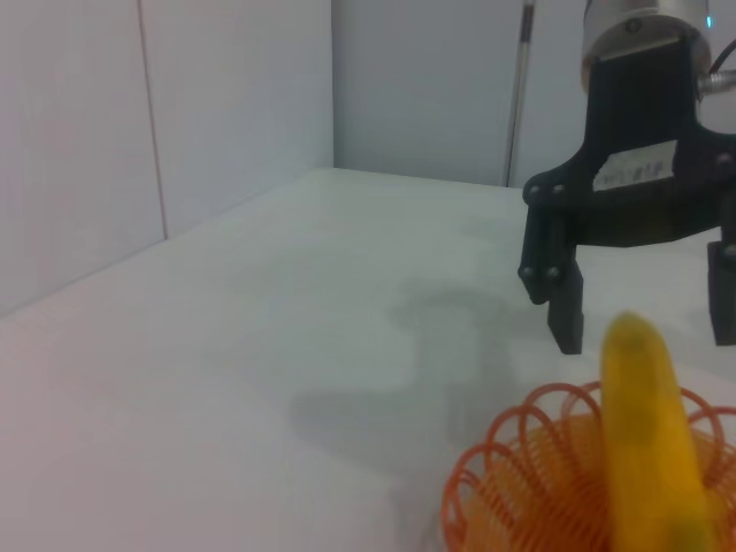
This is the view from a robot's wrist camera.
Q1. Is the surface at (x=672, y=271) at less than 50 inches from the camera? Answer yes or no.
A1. yes

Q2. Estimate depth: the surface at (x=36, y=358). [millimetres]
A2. 471 millimetres

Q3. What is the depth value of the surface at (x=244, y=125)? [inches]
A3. 30 inches

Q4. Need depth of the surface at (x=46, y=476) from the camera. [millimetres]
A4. 359 millimetres

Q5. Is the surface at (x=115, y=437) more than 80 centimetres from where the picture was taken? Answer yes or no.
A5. no

